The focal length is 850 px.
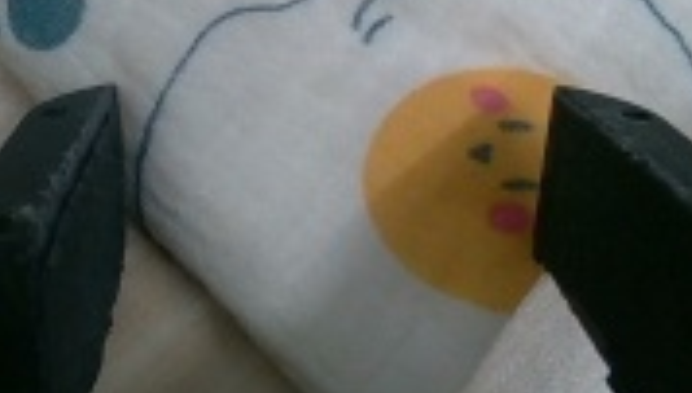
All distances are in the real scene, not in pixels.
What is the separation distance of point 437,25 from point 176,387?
0.057m

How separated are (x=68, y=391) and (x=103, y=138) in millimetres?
24

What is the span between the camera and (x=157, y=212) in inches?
4.00

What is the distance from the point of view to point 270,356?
0.106 metres

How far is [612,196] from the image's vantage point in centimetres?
8.3

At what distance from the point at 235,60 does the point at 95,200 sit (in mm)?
31

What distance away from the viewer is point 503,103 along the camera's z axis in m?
0.111

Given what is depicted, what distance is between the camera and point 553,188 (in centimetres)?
9.3

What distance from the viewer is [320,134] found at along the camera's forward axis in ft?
0.345

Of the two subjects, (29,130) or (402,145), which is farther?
(402,145)

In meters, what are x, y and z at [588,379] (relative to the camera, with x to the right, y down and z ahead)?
(0.032, 0.024, 0.120)

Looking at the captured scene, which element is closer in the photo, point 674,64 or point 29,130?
point 29,130

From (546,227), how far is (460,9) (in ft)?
0.100

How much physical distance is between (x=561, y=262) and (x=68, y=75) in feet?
0.198

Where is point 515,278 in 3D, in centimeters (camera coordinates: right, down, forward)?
(2.0, 1.0, 10.9)

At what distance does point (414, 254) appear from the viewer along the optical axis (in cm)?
10.6

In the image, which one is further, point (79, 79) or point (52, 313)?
point (79, 79)

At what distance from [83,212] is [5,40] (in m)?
0.037

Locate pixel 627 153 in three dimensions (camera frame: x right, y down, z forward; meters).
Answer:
(0.026, -0.004, 0.080)

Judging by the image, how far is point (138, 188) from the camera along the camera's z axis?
0.101m

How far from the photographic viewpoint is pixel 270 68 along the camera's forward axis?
0.104 metres
